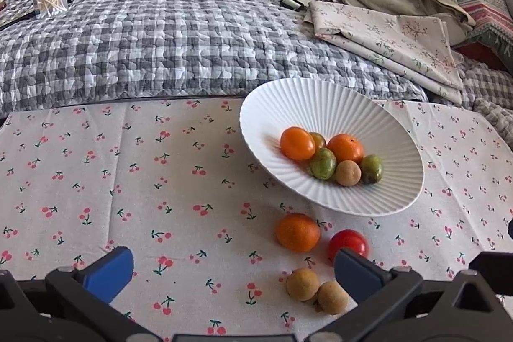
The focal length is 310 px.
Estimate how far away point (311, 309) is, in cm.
23.4
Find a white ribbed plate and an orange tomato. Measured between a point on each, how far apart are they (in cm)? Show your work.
White ribbed plate: at (329, 109), depth ~ 38.2 cm
Orange tomato: at (296, 145), depth ~ 30.6 cm
Difference in the image plane ~ 8.2 cm
Depth difference = 38.2 - 30.6 = 7.6 cm
Distance = sqrt(difference in the image plane**2 + depth difference**2) = sqrt(8.2**2 + 7.6**2) = 11.2 cm
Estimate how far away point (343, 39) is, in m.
0.45
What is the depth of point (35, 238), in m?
0.25
